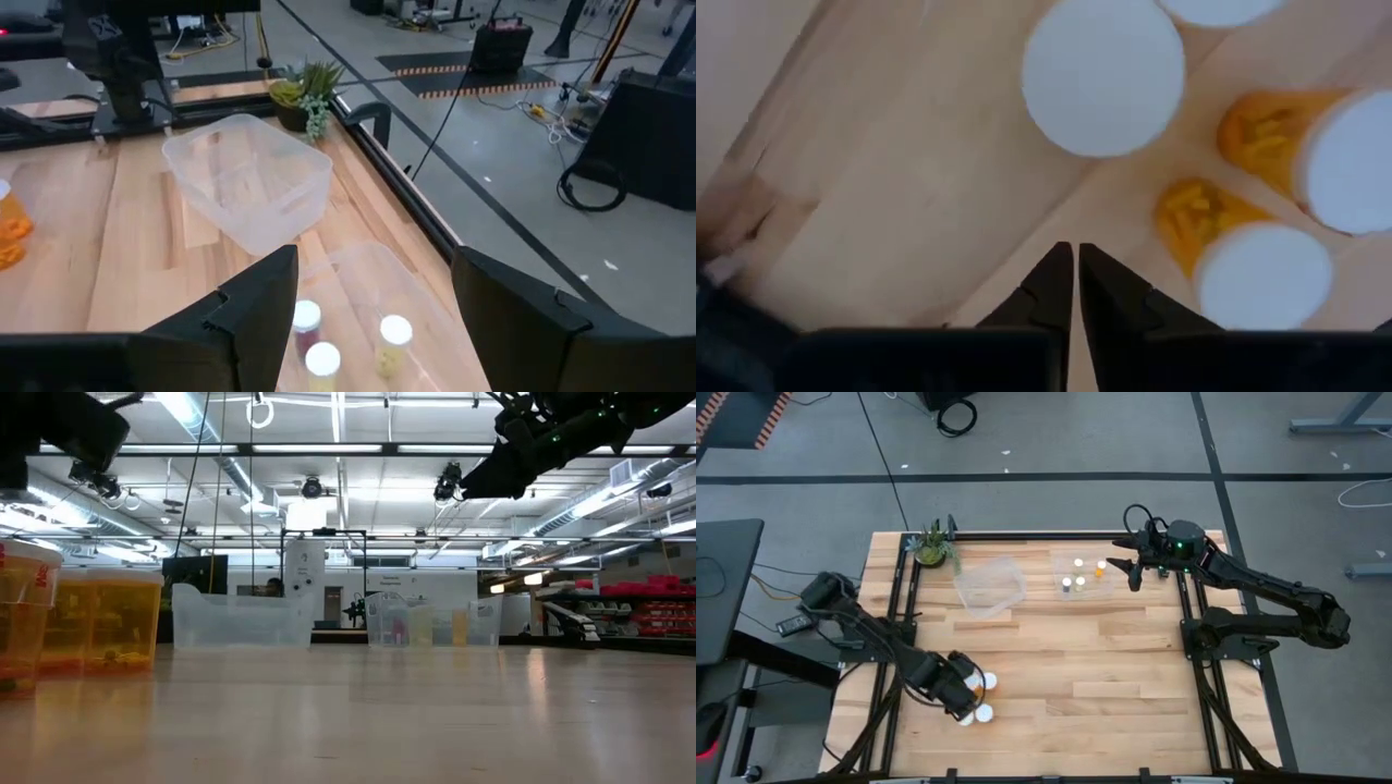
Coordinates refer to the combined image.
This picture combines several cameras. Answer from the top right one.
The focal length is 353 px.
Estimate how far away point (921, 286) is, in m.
0.180
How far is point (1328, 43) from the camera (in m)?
0.149
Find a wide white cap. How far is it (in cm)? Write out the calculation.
Pixel: (1105, 75)
Endpoints: (1022, 79), (1182, 79)
Apparent span = 1182 - 1022 = 160 px
Actual span ≈ 3.9 cm
Depth = focal length · actual span / apparent span = 353 · 3.9 / 160 = 8.6 cm
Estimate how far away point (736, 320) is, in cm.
17.0
